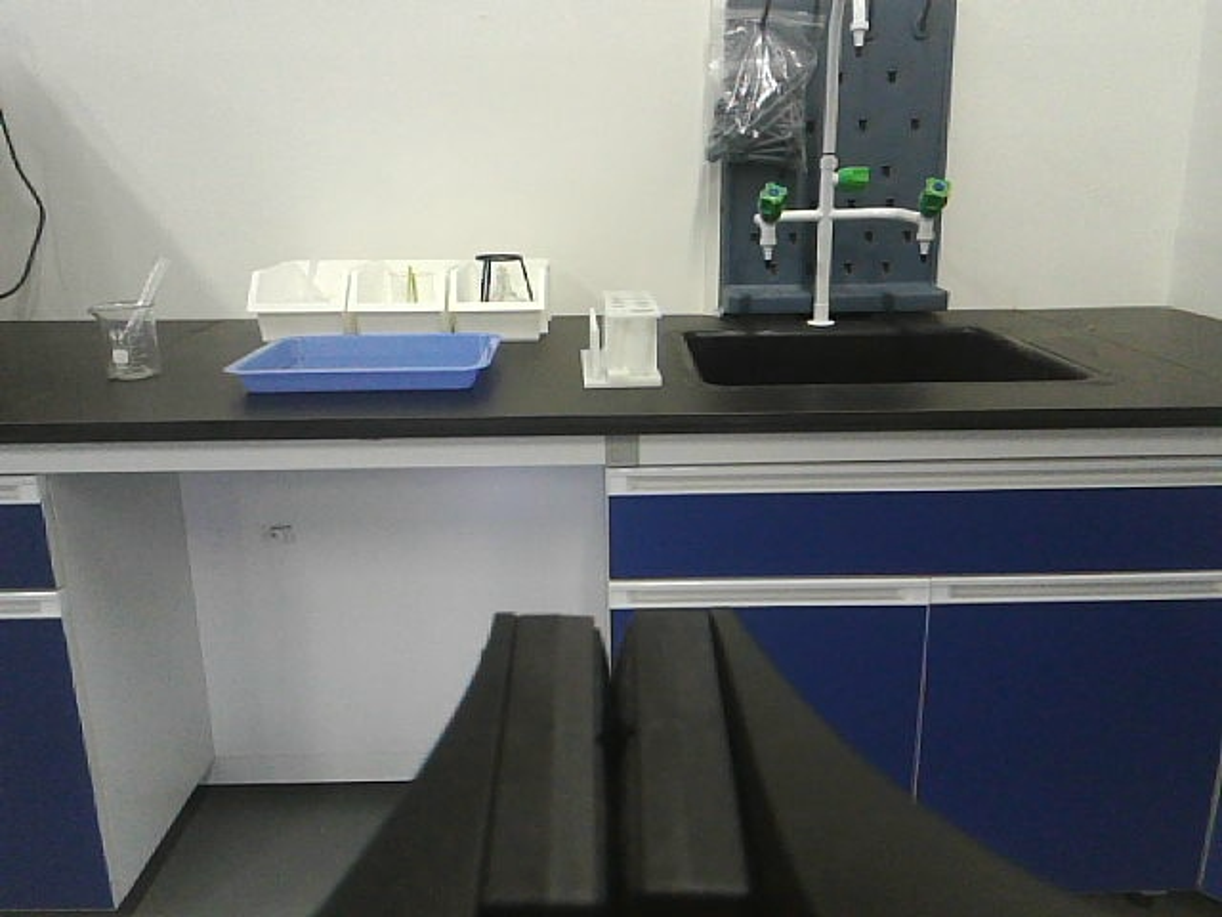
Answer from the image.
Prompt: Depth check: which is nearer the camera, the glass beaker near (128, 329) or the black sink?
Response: glass beaker

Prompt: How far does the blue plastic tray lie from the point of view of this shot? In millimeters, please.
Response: 1394

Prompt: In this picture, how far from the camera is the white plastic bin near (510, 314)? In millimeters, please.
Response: 1504

